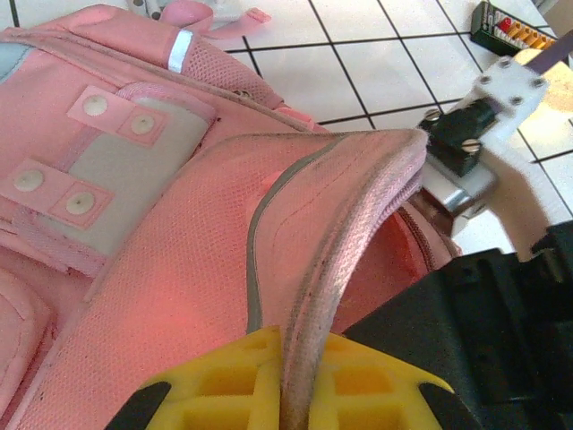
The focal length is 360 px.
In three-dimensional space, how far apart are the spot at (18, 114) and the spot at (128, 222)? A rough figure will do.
It comes to 5 inches.
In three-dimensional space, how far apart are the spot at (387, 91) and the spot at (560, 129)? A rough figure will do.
It comes to 10 inches.
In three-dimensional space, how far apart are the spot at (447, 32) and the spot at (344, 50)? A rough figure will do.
It comes to 7 inches.
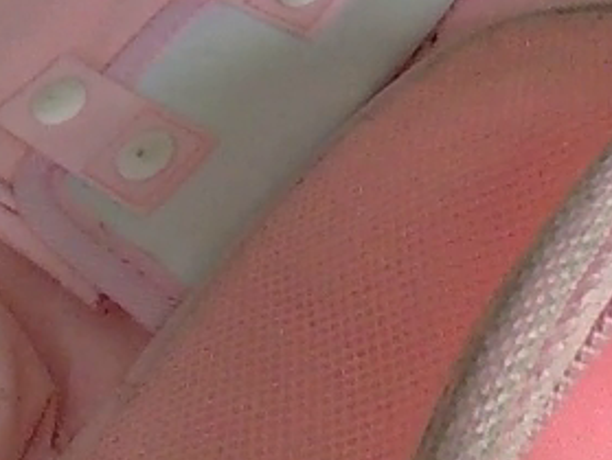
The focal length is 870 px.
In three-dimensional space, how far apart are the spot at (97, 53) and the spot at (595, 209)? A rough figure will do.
It comes to 8 inches.
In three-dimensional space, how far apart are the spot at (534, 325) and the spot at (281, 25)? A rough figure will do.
It comes to 7 inches.
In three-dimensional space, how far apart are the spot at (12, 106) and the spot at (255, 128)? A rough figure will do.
It comes to 3 inches.
